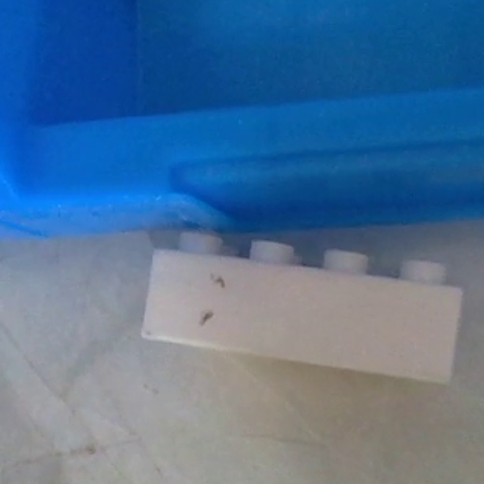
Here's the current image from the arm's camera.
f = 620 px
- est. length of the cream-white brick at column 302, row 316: 6.4 cm
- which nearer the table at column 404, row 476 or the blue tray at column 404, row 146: The blue tray
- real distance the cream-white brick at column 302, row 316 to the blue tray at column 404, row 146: 4.1 cm
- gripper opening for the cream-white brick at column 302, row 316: 2.0 cm
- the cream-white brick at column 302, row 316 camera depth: 12.7 cm
